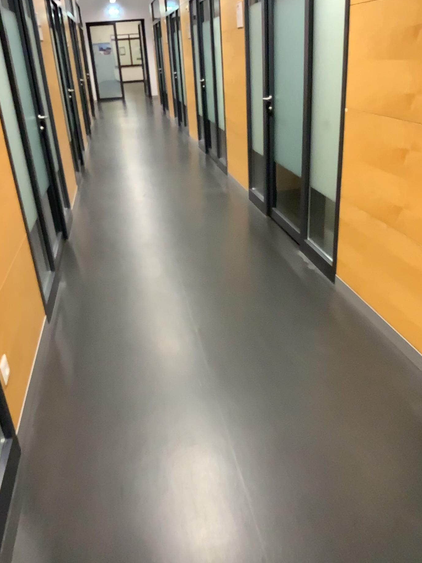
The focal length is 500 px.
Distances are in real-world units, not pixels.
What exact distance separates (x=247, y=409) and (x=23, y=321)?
1032mm

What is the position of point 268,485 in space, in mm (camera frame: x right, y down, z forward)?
(204, 722, 1755)

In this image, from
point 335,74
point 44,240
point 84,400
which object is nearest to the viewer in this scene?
point 84,400

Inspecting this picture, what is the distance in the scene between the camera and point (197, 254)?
12.4 ft

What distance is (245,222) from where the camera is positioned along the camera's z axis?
4426 millimetres

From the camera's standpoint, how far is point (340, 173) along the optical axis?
2879 millimetres

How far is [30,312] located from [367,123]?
1853mm

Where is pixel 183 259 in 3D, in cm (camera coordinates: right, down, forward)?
(-21, -17, 373)

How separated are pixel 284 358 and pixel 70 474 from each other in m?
1.14

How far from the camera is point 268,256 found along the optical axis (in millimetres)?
3673

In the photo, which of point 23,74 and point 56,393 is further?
point 23,74

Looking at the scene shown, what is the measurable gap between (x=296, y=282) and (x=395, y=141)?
122cm

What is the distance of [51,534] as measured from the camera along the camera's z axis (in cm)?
163

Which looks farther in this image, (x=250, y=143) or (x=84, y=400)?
(x=250, y=143)

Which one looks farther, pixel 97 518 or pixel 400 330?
pixel 400 330

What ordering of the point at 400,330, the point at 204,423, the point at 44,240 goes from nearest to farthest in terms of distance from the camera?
the point at 204,423 → the point at 400,330 → the point at 44,240

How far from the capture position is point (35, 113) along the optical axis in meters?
3.63

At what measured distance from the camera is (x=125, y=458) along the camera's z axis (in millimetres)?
1922

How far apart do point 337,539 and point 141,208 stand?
391 cm

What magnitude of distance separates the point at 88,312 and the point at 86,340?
0.33m

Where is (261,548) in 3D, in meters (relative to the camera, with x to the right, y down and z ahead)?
(0.16, 0.83, 1.54)

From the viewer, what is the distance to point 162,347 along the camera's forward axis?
264 cm

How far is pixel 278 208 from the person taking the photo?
4.64 meters
